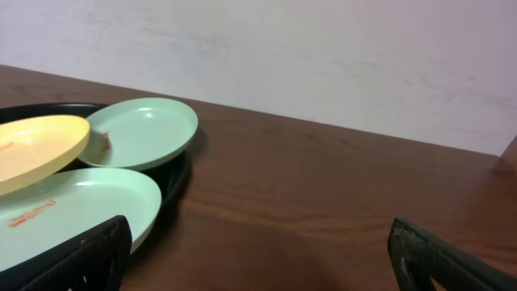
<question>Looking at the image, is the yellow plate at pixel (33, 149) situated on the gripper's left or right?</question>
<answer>left</answer>
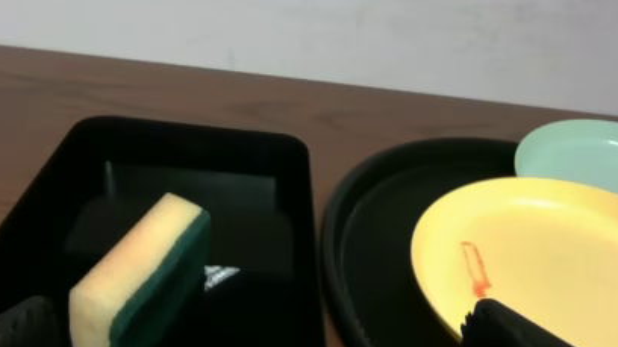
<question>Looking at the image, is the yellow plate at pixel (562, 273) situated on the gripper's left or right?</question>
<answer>right</answer>
